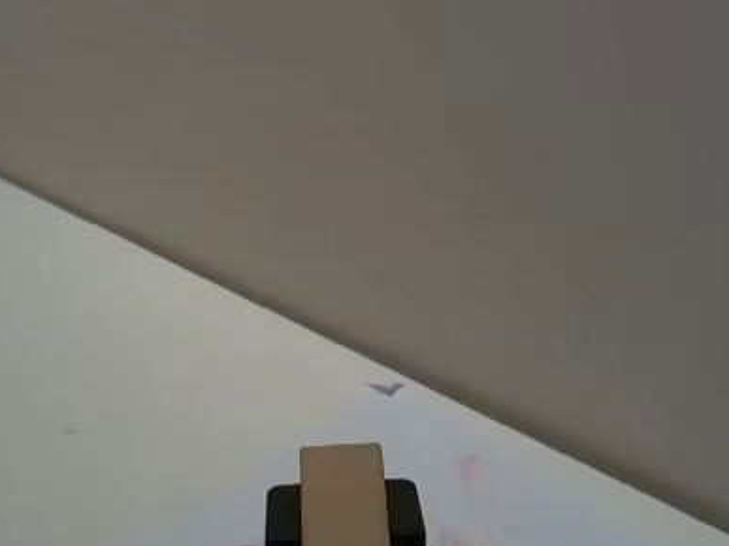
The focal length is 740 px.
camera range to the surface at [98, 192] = 551 mm
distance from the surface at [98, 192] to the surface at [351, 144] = 246 mm
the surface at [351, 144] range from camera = 398 mm
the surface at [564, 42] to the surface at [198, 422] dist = 245 mm
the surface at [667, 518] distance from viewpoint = 325 mm
